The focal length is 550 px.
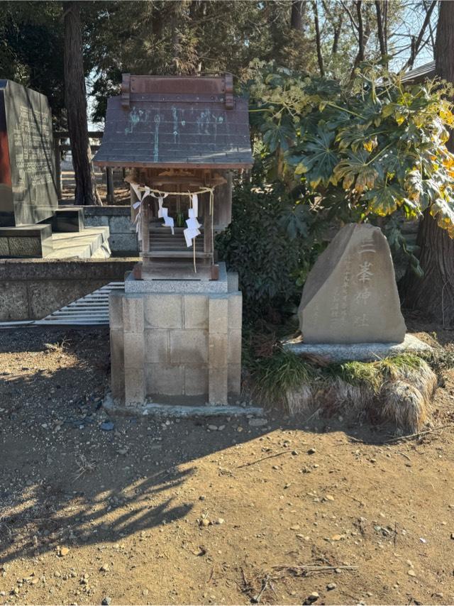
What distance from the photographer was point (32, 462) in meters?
4.54

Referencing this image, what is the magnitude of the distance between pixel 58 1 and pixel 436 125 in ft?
33.6

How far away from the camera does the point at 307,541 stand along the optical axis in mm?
3730

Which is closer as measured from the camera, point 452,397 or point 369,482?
point 369,482

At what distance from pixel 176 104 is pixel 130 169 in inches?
31.7

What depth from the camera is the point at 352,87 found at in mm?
5926

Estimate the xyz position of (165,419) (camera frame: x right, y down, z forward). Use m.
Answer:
(-0.58, 1.10, 5.20)

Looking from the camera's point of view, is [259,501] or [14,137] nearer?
[259,501]

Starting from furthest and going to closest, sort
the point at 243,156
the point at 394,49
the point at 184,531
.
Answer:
the point at 394,49 > the point at 243,156 > the point at 184,531

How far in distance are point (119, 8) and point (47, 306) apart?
765 cm

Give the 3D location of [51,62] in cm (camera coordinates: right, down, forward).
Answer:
(-503, -690, 1566)

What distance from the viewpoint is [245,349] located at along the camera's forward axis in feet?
19.4

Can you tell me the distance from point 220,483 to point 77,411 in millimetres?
1754

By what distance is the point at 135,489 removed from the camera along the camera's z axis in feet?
13.9

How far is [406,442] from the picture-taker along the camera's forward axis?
499 cm

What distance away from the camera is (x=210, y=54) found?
43.0 feet

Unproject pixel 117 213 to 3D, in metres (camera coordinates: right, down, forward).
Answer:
(-2.48, -2.03, 12.35)

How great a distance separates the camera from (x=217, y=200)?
5254 millimetres

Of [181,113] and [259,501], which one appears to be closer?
[259,501]

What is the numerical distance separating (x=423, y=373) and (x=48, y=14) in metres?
11.8

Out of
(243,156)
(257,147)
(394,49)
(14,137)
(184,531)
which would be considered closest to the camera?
(184,531)

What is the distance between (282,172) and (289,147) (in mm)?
334

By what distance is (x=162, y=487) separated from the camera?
14.0ft
